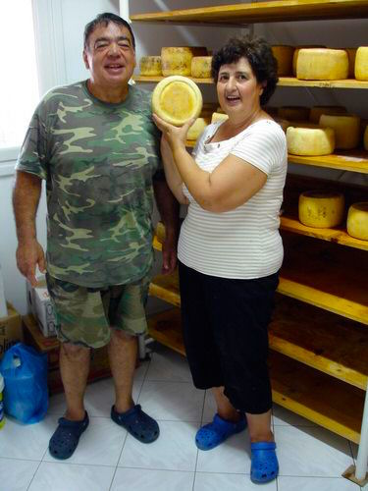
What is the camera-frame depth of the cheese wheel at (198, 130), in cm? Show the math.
Opposite edges: (203, 118), (189, 140)
True size parallel to the image plane ≈ 11.1 cm
Apparent size = √((203 - 189)² + (140 - 118)²) = 26 px
Focal length ≈ 520 px
Depth = focal length · true size / apparent size = 520 · 11.1 / 26 = 222.0 cm
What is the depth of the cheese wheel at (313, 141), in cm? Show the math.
Opposite edges: (286, 140), (334, 142)
True size parallel to the image plane ≈ 16.5 cm
Apparent size = √((334 - 286)² + (142 - 140)²) = 48 px
Depth = focal length · true size / apparent size = 520 · 16.5 / 48 = 178.8 cm
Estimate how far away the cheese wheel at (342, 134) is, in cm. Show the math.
Opposite edges: (318, 124), (360, 124)
True size parallel to the image plane ≈ 15.4 cm
Apparent size = 360 - 318 = 42 px
Depth = focal length · true size / apparent size = 520 · 15.4 / 42 = 190.7 cm
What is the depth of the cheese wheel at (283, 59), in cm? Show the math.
Opposite edges: (283, 45), (283, 76)
True size parallel to the image plane ≈ 12.1 cm
Apparent size = 76 - 45 = 31 px
Depth = focal length · true size / apparent size = 520 · 12.1 / 31 = 203.0 cm
